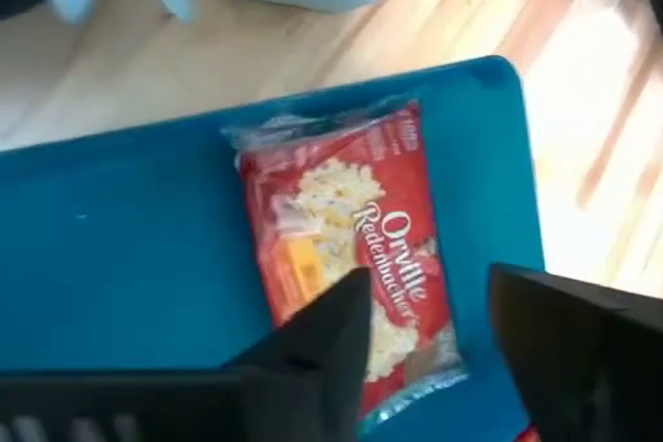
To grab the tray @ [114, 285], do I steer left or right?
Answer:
left
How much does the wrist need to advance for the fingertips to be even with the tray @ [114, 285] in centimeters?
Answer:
4
